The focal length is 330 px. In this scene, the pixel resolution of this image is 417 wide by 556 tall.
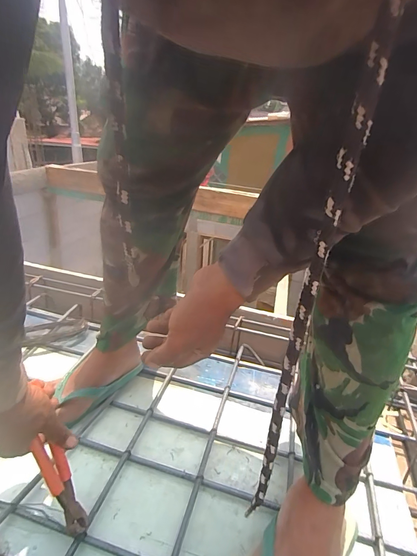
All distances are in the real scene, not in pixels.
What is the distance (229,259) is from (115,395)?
0.52 m

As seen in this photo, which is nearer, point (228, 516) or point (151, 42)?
point (151, 42)

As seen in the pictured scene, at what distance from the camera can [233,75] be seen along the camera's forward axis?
0.42m

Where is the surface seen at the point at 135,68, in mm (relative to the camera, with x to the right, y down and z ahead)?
(-95, -272, 424)

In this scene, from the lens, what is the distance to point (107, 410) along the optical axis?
68.1 cm

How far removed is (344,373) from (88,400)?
499 millimetres

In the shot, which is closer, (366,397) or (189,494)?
(366,397)

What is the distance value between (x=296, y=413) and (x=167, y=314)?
311 millimetres

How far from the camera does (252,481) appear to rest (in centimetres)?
58.4

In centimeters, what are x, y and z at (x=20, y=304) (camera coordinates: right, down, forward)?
(-20.8, 2.9, 36.1)

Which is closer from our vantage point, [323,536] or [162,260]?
[323,536]

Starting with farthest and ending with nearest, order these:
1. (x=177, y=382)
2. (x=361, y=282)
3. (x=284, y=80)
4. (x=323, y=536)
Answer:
(x=177, y=382), (x=323, y=536), (x=284, y=80), (x=361, y=282)

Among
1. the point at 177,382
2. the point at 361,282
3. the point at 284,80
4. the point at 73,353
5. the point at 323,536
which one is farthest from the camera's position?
the point at 73,353

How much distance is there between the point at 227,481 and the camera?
58.0 centimetres

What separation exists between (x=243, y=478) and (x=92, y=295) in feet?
2.19

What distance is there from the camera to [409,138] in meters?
0.23

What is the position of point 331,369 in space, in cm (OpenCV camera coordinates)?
(16.3, 12.2, 43.3)

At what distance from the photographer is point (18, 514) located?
503 millimetres

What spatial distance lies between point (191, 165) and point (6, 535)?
0.62m

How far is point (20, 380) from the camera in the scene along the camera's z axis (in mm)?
405

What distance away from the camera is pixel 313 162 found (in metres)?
0.28

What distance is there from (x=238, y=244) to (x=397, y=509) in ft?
1.87

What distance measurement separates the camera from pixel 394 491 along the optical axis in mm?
582
